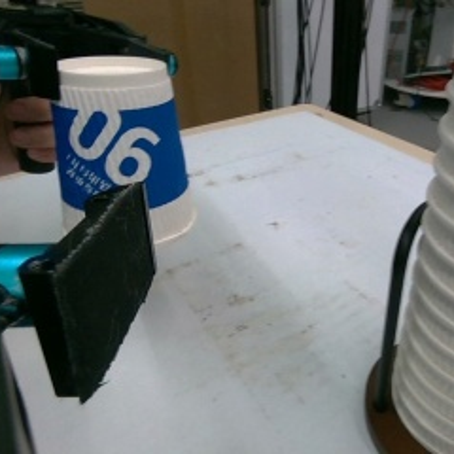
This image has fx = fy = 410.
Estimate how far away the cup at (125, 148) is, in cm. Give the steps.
Real size: about 6.1 cm
Endpoints: (58, 155), (180, 143)
Apparent size = sqrt((180 - 58)^2 + (155 - 143)^2) = 123 px
Depth = focal length * real size / apparent size = 410 * 6.1 / 123 = 20.3 cm
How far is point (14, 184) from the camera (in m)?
0.525
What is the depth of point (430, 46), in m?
3.197
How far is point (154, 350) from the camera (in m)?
0.290
